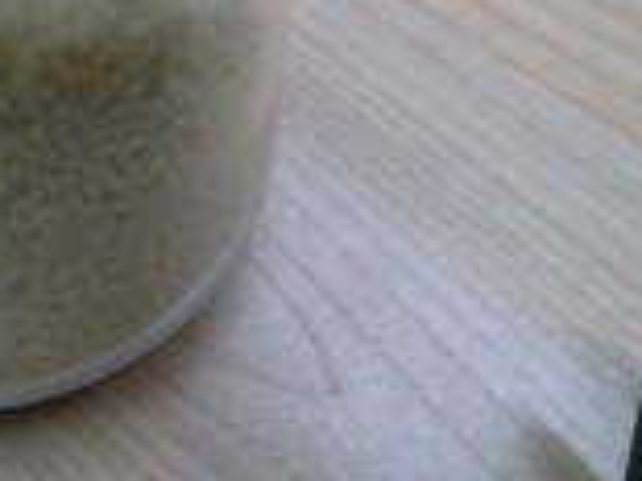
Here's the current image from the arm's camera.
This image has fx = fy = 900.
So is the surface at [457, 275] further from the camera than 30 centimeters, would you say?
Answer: no
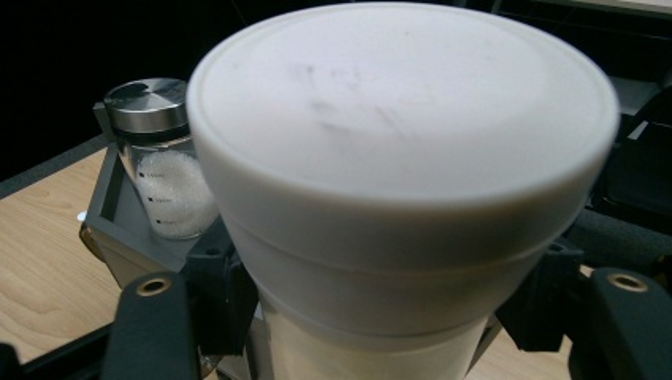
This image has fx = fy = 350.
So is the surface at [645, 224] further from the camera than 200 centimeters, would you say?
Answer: no
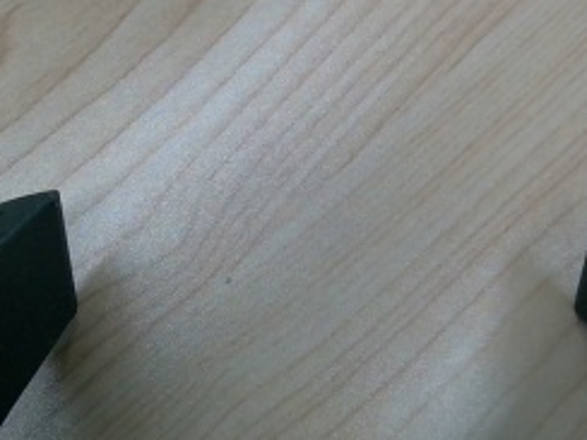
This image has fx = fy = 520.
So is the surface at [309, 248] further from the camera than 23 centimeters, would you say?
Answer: no
